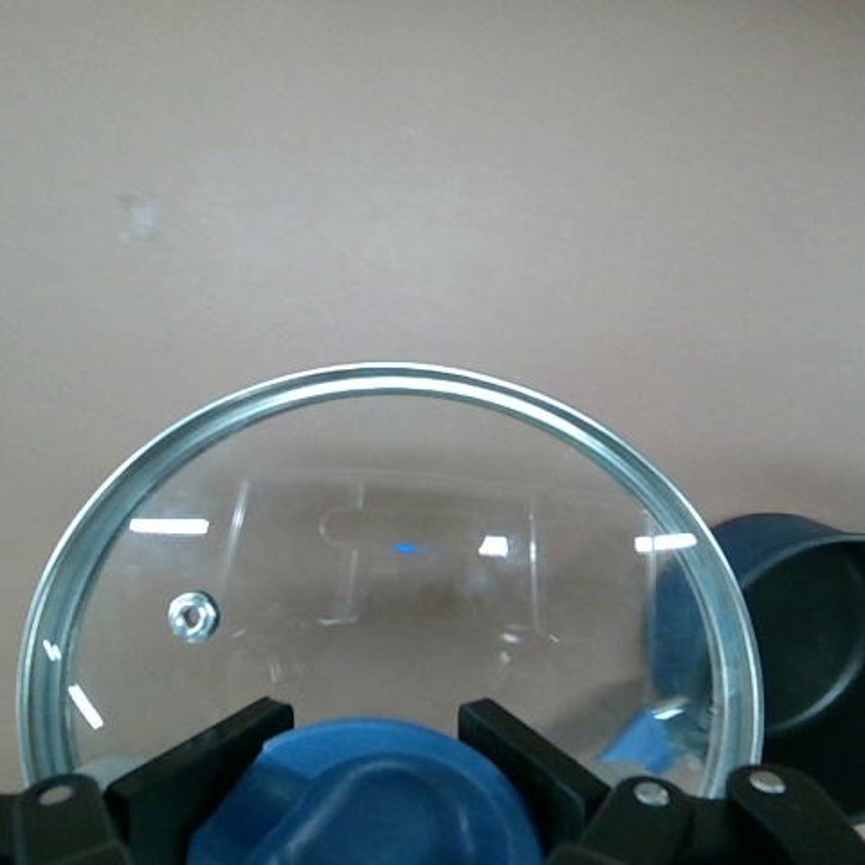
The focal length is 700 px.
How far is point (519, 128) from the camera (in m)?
0.411
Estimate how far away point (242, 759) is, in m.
0.127
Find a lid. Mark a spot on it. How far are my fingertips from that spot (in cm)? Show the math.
Where the fingertips would meet: at (379, 704), depth: about 16.4 cm
Lid: at (343, 599), depth: about 47.0 cm
Ahead = object depth - fingertip depth = 47.0 - 16.4 = 30.6 cm
Right of the fingertips: about -4.4 cm
Down from the fingertips: about 4.5 cm
Total distance = sqrt(ahead^2 + right^2 + down^2) = sqrt(30.6^2 + (-4.4)^2 + 4.5^2) = 31.2 cm
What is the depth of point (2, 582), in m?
0.421
